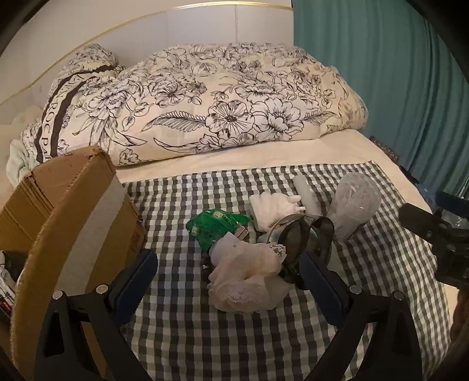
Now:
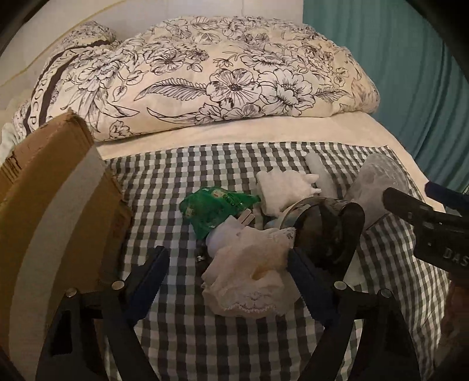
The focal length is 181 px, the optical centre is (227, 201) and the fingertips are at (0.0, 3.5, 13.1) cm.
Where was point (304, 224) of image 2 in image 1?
[286, 237]
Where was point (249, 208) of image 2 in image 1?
[243, 226]
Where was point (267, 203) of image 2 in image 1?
[258, 221]
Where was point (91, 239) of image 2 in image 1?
[115, 252]
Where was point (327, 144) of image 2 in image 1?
[313, 166]
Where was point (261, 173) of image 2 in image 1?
[253, 196]
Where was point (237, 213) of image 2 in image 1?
[234, 230]
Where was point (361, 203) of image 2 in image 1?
[334, 217]
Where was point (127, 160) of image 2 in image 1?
[138, 185]
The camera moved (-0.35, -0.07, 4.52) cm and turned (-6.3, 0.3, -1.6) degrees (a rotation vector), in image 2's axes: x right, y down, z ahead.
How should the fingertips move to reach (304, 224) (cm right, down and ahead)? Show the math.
Same point in image 1: (286, 237)
Lens distortion: small
Without the rotation = (286, 237) rotated by (6.3, -0.3, 1.6) degrees = (283, 218)
Parallax in x = 283 - 304 = -21 px
Pixels from centre = 283 - 227 = 56 px
Depth = (focal length * move right - pixels from centre * move ahead) / parallax = (181 * (-0.35) - 56 * 4.52) / (-21) = (-63.35 - 253.12) / (-21) = -316.47 / (-21) = 15.1 cm
Right of the camera ≈ 6.8 cm
Down from the camera ≈ 2.0 cm
Offset = (right, down, depth) - fingertips = (6.8, 2.0, 15.1) - (0.0, 3.5, 13.1) = (6.8, -1.5, 2.0) cm
Between the fingers? no
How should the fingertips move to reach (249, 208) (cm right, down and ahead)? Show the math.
Same point in image 1: (243, 226)
Lens distortion: small
Without the rotation = (243, 226) rotated by (6.3, -0.3, 1.6) degrees = (241, 206)
Parallax in x = 241 - 249 = -8 px, too small to triangulate
Depth by eye ≈ 19.6 cm
Right of the camera = (x - centre x) * depth / focal length = (249 - 227) * 19.6 / 181 = 2.4 cm
Down from the camera = (y - centre y) * depth / focal length = (208 - 201) * 19.6 / 181 = 0.8 cm
Offset = (right, down, depth) - fingertips = (2.4, 0.8, 19.6) - (0.0, 3.5, 13.1) = (2.4, -2.7, 6.5) cm
Between the fingers? no
